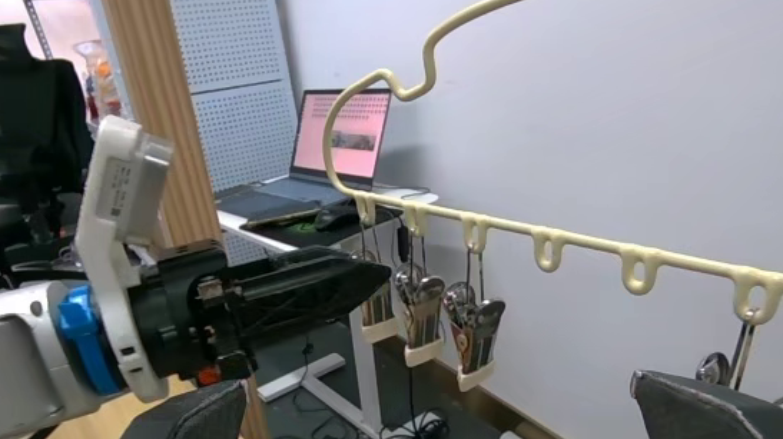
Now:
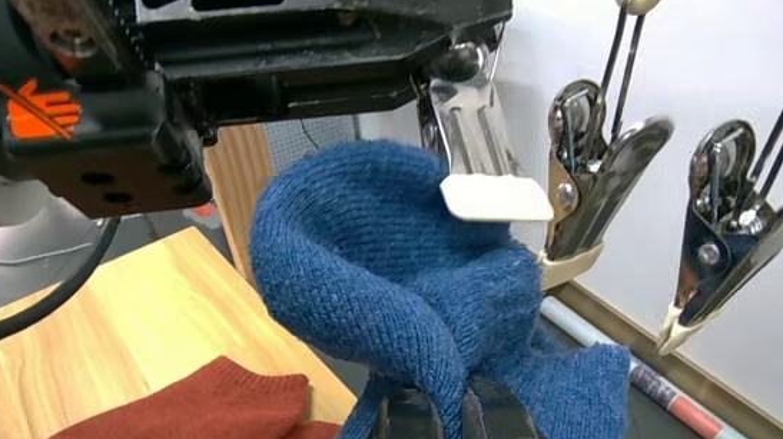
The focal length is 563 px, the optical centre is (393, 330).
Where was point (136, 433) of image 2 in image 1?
out of view
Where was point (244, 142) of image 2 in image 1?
hidden
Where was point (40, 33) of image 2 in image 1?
moved
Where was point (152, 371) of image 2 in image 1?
out of view
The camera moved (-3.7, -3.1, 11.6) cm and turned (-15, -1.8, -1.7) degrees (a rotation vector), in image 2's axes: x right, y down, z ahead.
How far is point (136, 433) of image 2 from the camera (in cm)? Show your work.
Same point in image 1: out of view, so can't triangulate
Depth by eye ~ 34.9 cm
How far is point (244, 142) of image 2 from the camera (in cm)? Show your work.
Same point in image 1: hidden, so can't triangulate
Depth by eye ~ 39.6 cm
